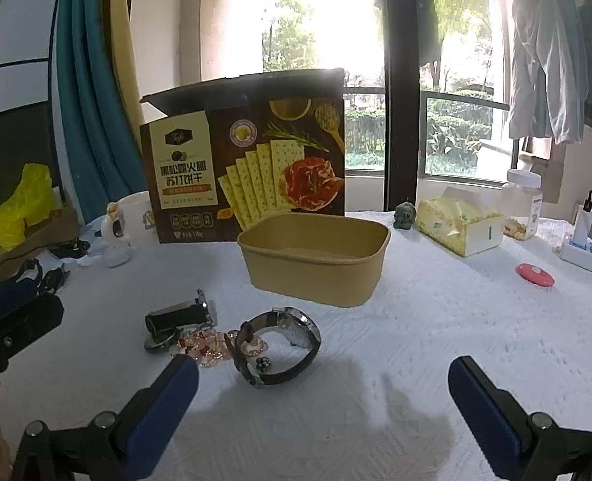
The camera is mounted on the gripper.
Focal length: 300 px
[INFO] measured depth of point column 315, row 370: 8.5 inches
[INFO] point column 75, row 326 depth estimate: 11.0 inches
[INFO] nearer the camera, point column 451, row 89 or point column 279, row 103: point column 279, row 103
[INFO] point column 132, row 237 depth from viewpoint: 19.0 inches
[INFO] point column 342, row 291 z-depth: 11.0 inches
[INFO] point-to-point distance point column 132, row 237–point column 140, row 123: 10.6 inches
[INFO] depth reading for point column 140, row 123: 21.9 inches
